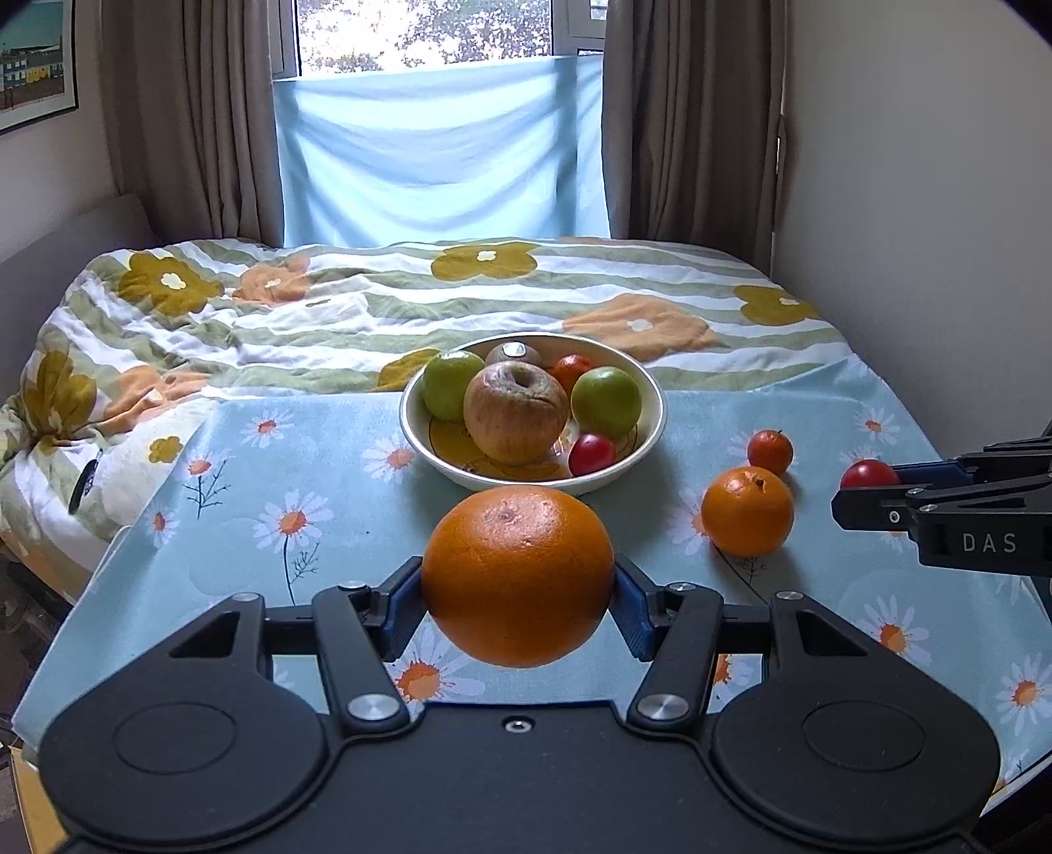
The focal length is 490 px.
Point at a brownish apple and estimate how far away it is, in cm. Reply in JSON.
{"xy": [517, 410], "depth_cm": 30.8}
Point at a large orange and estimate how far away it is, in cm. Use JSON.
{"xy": [520, 561], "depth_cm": 11.5}
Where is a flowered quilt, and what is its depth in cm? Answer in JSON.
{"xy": [151, 339], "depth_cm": 89.6}
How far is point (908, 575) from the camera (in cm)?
26.1
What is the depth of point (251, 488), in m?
0.348
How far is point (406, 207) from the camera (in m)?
1.489
